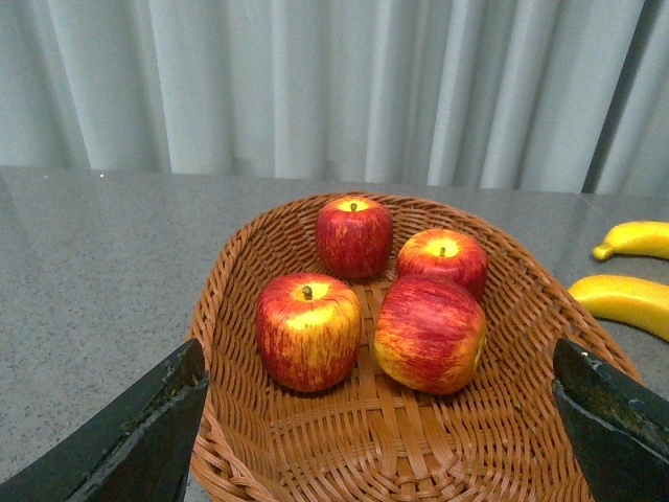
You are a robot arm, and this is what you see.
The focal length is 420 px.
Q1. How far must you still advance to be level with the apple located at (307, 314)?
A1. 113 millimeters

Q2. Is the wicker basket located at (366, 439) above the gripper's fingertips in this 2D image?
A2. no

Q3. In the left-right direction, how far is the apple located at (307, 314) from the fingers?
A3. 24 millimeters to the left

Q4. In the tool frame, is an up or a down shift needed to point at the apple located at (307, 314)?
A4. down

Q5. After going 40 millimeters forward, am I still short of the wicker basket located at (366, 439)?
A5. yes

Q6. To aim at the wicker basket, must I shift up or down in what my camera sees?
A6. down

